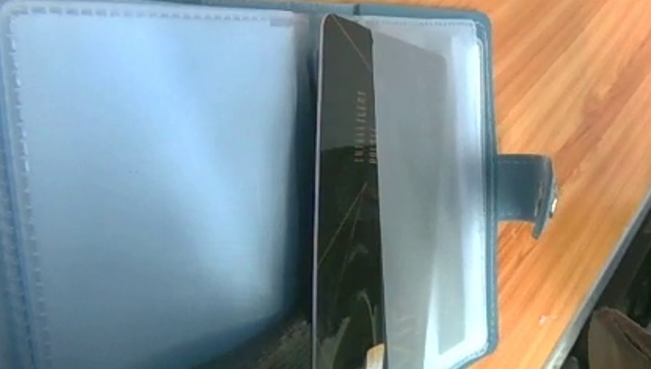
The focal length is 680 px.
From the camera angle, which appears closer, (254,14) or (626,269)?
(254,14)

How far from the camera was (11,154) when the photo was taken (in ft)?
0.31

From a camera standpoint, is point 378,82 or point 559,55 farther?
point 559,55

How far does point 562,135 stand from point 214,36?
164mm

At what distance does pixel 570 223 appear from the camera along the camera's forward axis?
0.26 meters

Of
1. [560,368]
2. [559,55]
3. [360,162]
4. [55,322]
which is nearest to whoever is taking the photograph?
[55,322]

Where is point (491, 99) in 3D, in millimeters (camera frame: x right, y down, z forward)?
(47, -24, 189)

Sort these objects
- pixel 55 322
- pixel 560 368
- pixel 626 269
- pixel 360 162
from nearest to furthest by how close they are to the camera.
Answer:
pixel 55 322 → pixel 360 162 → pixel 560 368 → pixel 626 269

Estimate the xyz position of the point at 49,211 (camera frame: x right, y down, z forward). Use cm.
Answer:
(-3.6, 0.4, 9.9)

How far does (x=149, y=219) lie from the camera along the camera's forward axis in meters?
0.11

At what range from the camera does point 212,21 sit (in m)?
0.12

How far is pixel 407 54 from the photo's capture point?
6.11 inches

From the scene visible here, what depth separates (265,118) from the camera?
126 mm

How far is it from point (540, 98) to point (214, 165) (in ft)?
0.48

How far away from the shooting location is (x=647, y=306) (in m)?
0.31

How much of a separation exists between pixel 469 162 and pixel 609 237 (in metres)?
0.14

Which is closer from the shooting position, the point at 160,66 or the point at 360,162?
the point at 160,66

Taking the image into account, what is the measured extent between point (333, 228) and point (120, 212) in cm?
4.2

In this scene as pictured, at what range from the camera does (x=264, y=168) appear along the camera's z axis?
12.6cm

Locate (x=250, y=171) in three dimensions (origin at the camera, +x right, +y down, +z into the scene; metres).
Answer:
(-0.013, -0.002, 0.124)

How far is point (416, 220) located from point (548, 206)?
0.05m

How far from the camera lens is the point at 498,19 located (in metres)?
0.20

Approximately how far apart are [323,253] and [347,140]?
23mm
